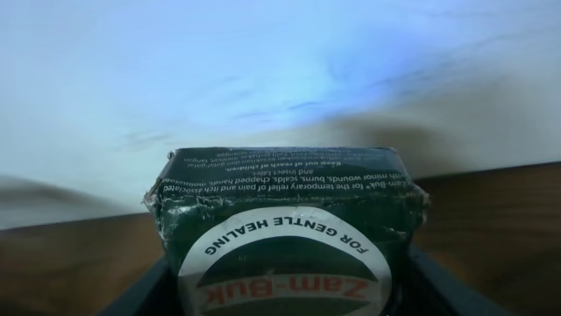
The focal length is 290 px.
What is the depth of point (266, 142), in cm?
25.7
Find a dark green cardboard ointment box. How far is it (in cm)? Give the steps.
Pixel: (287, 220)
Edge pixels: (159, 231), (412, 231)
Size in the image = 412 - 159 = 253 px
Actual size ≈ 5.4 cm
Distance from the camera = focal length · actual size / size in the image = 290 · 5.4 / 253 = 6.2 cm
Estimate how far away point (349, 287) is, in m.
0.063
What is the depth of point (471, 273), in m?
0.237
